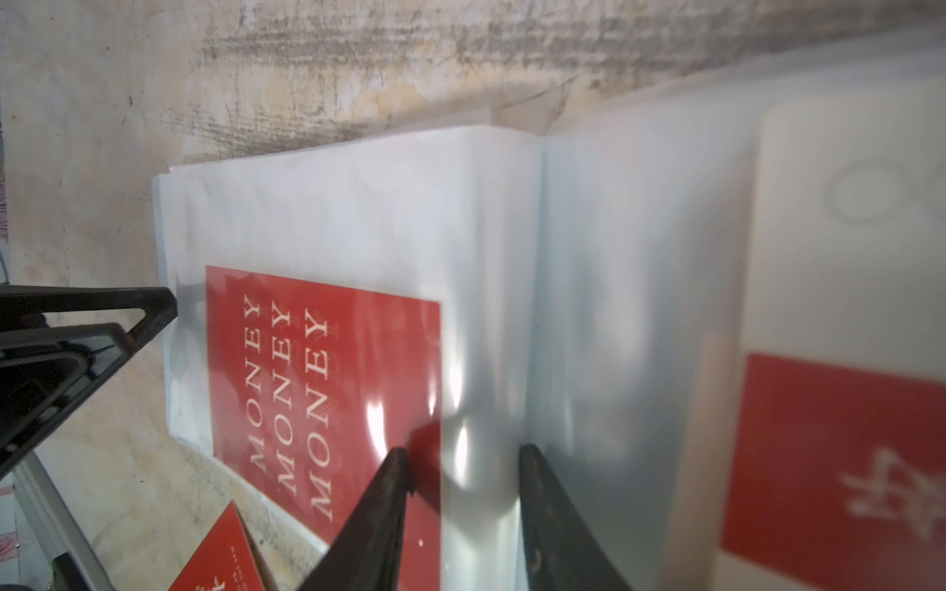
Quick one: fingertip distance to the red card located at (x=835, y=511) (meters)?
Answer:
About 0.079 m.
